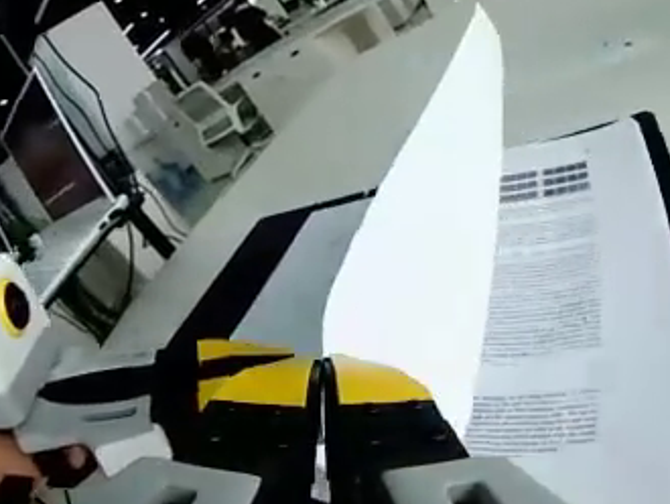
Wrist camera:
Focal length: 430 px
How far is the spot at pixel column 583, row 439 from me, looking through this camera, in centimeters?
about 15.4 cm

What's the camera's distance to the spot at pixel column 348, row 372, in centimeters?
about 10.9 cm

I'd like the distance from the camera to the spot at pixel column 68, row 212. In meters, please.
about 0.688 m

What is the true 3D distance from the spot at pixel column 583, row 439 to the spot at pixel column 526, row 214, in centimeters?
about 17.2 cm

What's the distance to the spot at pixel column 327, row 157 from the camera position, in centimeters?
about 62.3 cm

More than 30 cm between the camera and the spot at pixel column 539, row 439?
no

